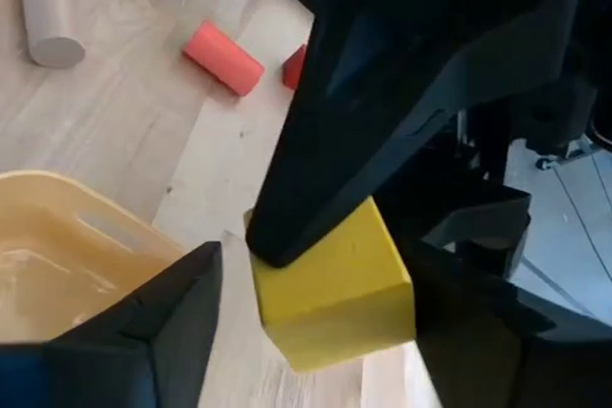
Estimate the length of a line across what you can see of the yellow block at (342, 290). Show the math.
Real span ≈ 3.0 cm
Endpoints: (265, 327), (402, 262)
Span in the image = √((402 - 265)² + (327 - 262)²) = 152 px
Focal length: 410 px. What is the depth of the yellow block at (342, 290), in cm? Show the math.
Depth = focal length · real span / span in the image = 410 · 3.0 / 152 = 8.1 cm
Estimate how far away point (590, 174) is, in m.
3.952
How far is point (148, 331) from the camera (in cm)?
6.1
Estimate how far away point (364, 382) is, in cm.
29.6
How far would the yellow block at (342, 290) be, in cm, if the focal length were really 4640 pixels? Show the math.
Depth = focal length · real span / span in the image = 4640 · 3.0 / 152 = 91.6 cm
